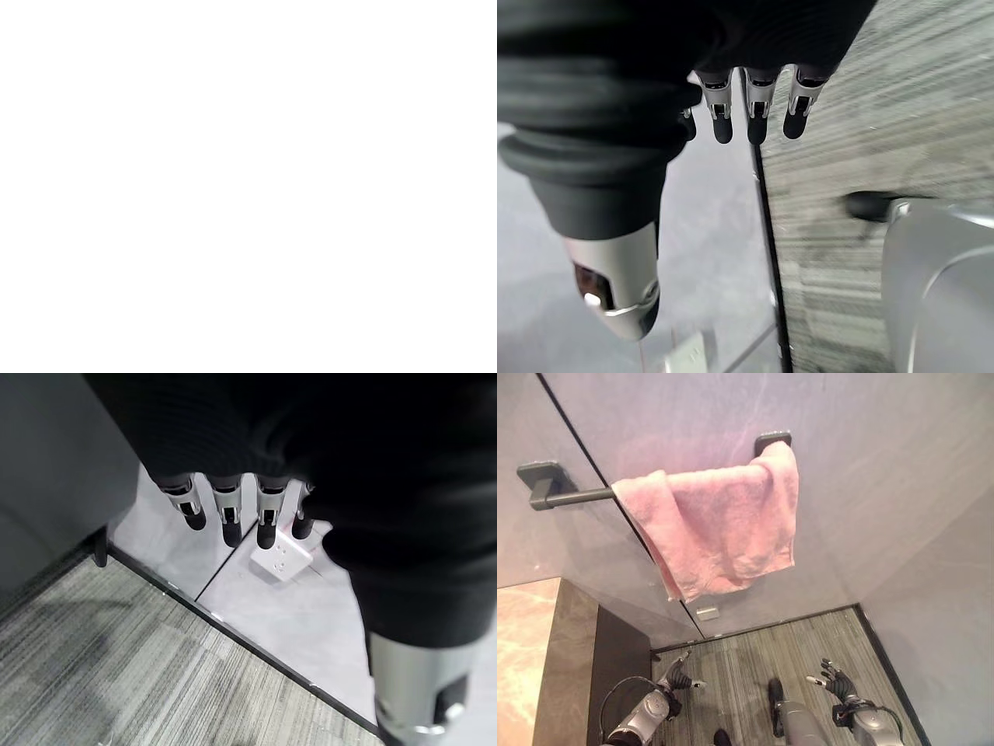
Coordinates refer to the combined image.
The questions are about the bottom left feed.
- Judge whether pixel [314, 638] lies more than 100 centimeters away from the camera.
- No
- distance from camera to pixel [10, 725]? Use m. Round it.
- 0.47 meters
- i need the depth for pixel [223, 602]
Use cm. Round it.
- 67 centimeters
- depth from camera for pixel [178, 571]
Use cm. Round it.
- 67 centimeters
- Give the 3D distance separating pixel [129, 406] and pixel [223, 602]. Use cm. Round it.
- 63 centimeters
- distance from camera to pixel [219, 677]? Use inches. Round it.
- 27 inches
